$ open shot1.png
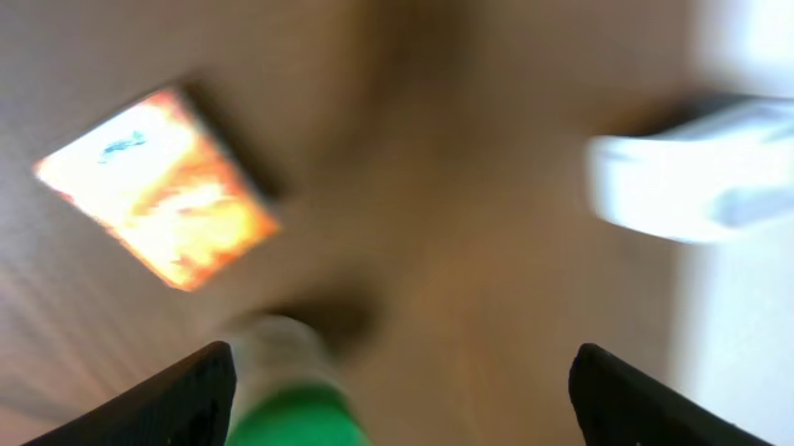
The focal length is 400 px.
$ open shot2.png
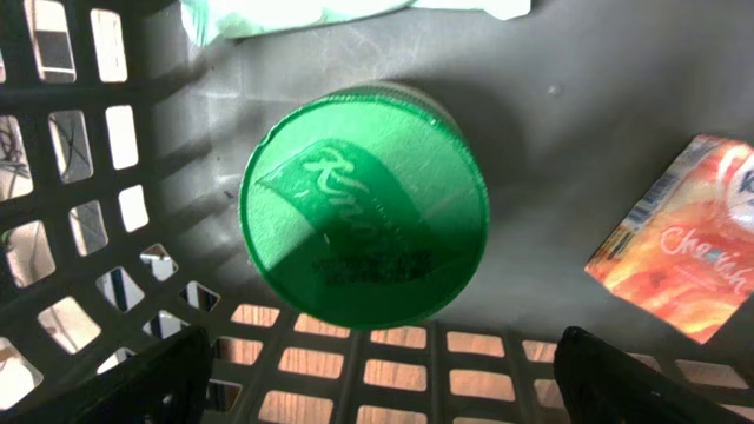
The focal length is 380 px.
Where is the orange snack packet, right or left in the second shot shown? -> right
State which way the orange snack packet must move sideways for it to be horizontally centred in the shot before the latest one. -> right
